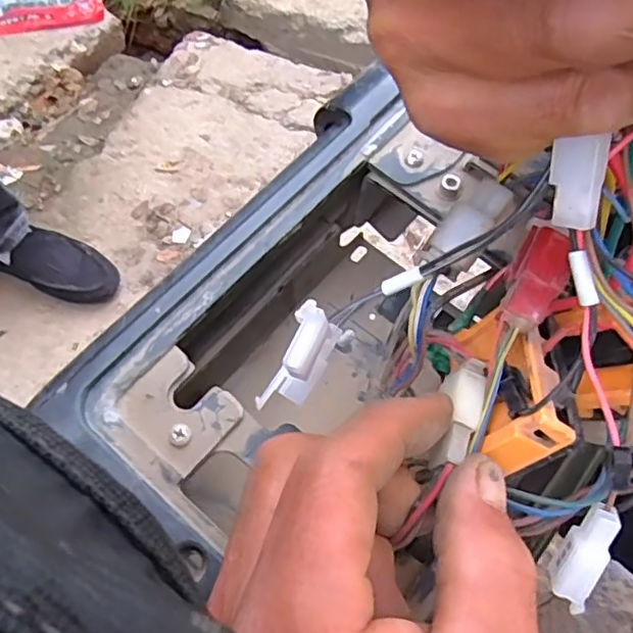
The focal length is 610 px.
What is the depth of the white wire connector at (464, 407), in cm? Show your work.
Opposite edges: (470, 359), (455, 465)
Physical size ≈ 3.3 cm
Size in the image = √((470 − 455)² + (465 − 359)²) = 107 px
Depth = focal length × physical size ÷ size in the image = 610 × 3.3 ÷ 107 = 18.8 cm
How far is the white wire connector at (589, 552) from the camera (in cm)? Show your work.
Opposite edges: (611, 503), (563, 599)
Physical size ≈ 3.2 cm
Size in the image = √((611 − 563)² + (599 − 503)²) = 107 px
Depth = focal length × physical size ÷ size in the image = 610 × 3.2 ÷ 107 = 18.2 cm
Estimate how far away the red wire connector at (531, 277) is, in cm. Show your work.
Opposite edges: (560, 230), (514, 326)
Physical size ≈ 3.3 cm
Size in the image = √((560 − 514)² + (326 − 230)²) = 106 px
Depth = focal length × physical size ÷ size in the image = 610 × 3.3 ÷ 106 = 19.0 cm
